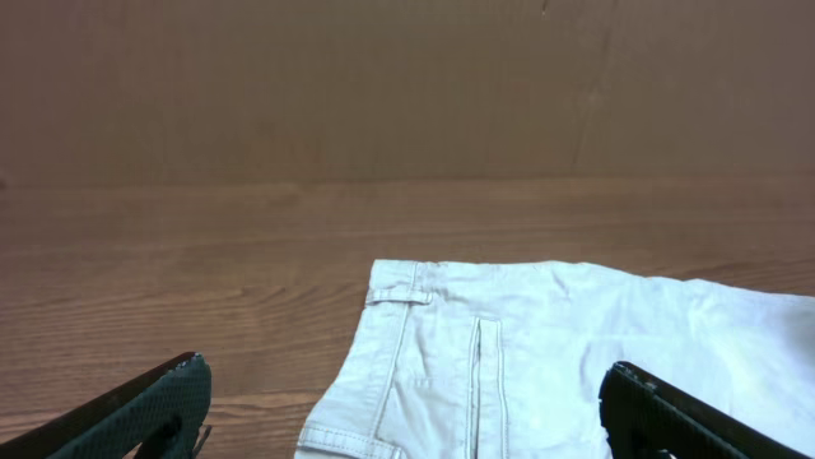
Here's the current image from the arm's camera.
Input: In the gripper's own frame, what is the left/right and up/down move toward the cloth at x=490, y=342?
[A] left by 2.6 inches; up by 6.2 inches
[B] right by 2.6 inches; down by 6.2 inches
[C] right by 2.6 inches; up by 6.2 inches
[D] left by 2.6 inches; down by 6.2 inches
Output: B
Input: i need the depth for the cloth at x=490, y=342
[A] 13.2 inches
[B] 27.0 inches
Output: A
